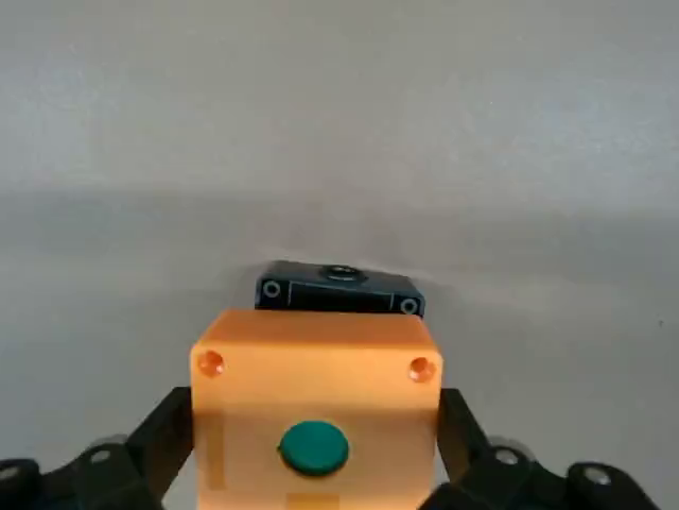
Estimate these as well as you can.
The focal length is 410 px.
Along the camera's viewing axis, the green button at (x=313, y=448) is 5.1in out.
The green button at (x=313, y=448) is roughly 0.9in across.
